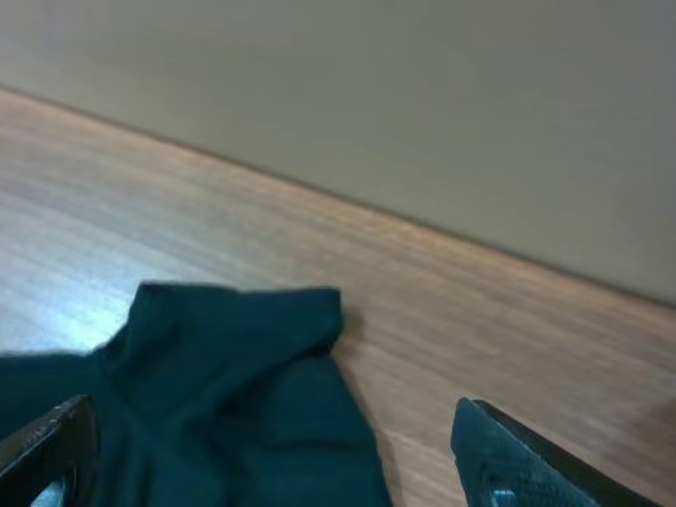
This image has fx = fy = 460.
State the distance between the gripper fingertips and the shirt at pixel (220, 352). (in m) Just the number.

0.20

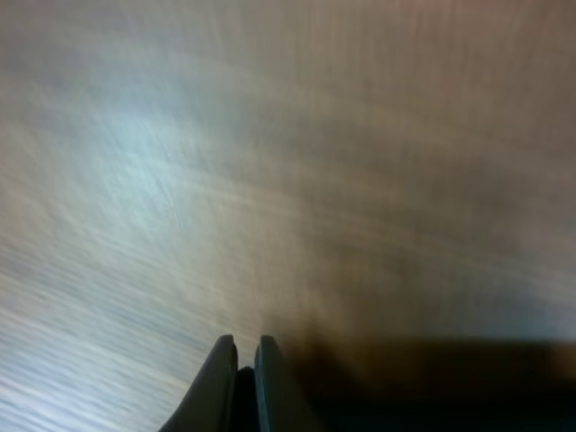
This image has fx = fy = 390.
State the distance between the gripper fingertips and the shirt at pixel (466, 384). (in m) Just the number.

0.08

